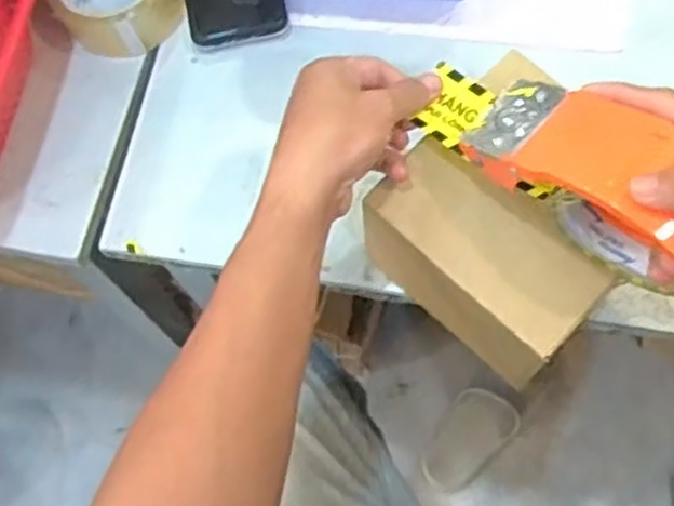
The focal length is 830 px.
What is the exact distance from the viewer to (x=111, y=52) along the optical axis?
0.687 m

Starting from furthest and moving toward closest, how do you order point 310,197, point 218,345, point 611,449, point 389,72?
point 611,449, point 389,72, point 310,197, point 218,345

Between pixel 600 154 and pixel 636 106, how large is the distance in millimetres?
34

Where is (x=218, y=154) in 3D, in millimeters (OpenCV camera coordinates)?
(-96, -80, 674)

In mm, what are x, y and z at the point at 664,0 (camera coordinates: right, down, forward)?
(273, -210, 674)

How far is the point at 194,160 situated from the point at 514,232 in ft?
0.916

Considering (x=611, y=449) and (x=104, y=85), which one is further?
(x=611, y=449)

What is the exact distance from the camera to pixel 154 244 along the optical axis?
0.641 metres

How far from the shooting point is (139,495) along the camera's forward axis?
1.189 ft

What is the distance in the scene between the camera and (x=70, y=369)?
4.342ft

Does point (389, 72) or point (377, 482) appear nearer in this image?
point (389, 72)

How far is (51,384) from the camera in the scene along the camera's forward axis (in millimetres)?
1332

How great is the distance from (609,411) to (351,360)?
45.3 cm

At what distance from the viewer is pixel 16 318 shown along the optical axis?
4.371 feet

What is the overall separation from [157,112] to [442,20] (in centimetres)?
24.9

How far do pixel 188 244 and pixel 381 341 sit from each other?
0.746 metres

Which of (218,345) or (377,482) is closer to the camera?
(218,345)

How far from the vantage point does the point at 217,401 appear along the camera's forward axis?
389mm

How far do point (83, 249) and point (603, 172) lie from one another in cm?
40.1

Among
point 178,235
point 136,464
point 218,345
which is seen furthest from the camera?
point 178,235

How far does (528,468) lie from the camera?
126.8 centimetres

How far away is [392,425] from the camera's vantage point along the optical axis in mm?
1287

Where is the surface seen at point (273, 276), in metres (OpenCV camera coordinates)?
(-0.032, 0.012, 0.429)
